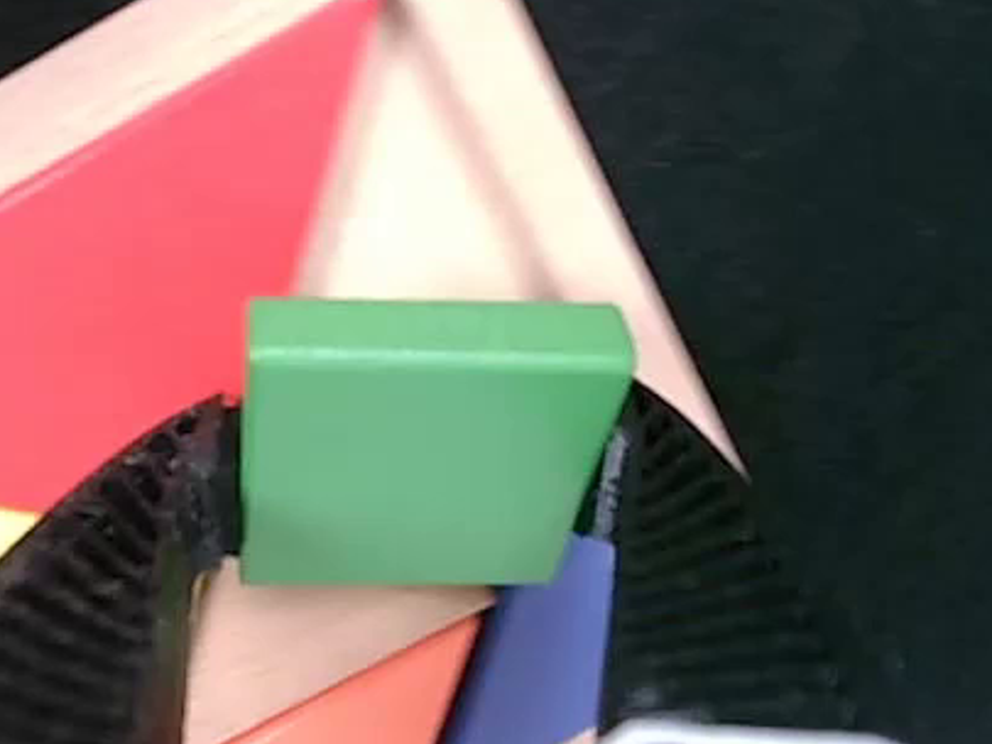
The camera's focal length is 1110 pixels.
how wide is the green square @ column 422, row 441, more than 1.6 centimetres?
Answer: yes
